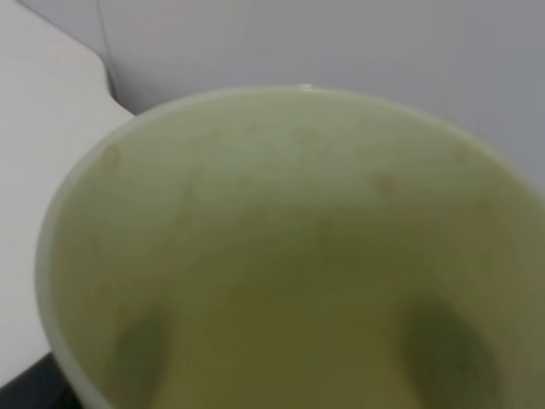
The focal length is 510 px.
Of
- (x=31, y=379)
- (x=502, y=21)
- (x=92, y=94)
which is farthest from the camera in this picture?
(x=92, y=94)

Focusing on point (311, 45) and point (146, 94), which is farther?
point (146, 94)

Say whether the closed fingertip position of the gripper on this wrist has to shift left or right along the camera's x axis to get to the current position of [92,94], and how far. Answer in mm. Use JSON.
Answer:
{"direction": "left", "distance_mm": 149}

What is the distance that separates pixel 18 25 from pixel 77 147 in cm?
18.3

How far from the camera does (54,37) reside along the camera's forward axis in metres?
0.465

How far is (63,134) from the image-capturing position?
383 mm

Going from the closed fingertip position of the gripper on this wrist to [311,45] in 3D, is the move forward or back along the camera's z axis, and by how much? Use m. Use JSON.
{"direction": "forward", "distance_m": 0.202}

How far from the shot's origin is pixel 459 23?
0.261 meters

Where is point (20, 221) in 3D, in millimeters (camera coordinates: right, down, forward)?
(-157, 8, 324)

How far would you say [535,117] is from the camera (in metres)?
0.267

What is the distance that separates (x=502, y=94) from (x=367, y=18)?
8.4cm

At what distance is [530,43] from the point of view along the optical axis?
0.247 metres

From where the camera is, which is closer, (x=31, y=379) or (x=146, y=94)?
(x=31, y=379)

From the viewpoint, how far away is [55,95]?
0.412 metres

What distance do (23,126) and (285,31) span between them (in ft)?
0.681

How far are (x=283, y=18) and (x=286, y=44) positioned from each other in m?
0.016

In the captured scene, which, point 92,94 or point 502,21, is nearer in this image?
point 502,21

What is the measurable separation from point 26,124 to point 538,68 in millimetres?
339

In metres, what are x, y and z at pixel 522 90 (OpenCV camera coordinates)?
(0.128, -0.059, 0.263)

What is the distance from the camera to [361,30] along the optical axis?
29.5 cm

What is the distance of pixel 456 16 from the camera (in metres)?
0.260

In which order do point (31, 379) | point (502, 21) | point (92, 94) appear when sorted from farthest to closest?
point (92, 94) > point (502, 21) > point (31, 379)

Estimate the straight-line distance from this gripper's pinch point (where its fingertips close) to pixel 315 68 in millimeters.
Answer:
245

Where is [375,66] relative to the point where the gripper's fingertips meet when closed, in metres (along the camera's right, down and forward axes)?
(0.057, -0.115, 0.186)

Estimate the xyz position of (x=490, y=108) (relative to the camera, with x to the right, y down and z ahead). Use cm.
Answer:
(11.8, -5.3, 27.9)

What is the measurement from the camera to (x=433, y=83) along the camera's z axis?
29.0 cm
